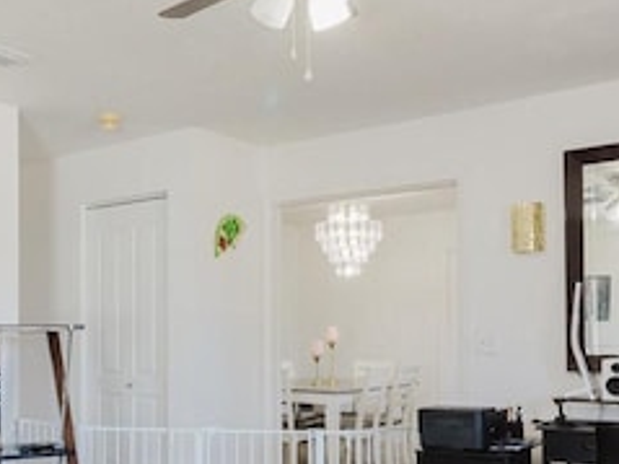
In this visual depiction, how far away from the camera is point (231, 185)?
17.8 feet

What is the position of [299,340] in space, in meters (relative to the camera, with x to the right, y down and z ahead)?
(-0.15, 1.22, 8.90)

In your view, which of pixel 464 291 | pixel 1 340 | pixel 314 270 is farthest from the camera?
pixel 314 270

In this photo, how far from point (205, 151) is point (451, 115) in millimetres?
1474

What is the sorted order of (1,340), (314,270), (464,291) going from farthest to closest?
1. (314,270)
2. (464,291)
3. (1,340)

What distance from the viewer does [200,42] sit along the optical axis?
12.0ft

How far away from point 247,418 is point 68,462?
172cm

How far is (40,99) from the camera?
424cm

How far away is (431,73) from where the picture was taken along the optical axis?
4296 millimetres

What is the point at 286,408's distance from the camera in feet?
20.2

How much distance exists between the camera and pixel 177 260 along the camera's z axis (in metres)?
5.01

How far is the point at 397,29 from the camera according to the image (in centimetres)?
367

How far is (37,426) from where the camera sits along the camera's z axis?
13.9 feet

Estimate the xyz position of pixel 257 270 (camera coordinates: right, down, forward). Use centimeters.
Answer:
(-38, 28, 557)

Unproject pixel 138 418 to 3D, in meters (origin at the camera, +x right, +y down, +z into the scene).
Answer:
(-1.14, 1.24, 5.10)

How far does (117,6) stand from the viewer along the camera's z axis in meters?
3.18

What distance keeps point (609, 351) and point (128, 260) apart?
9.45 feet

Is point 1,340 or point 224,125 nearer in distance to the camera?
point 1,340

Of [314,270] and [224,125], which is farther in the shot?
[314,270]

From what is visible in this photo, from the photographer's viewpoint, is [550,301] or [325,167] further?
[325,167]

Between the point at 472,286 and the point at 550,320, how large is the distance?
46 cm

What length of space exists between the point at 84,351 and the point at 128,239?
33.9 inches

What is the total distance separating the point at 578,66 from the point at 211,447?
2962mm
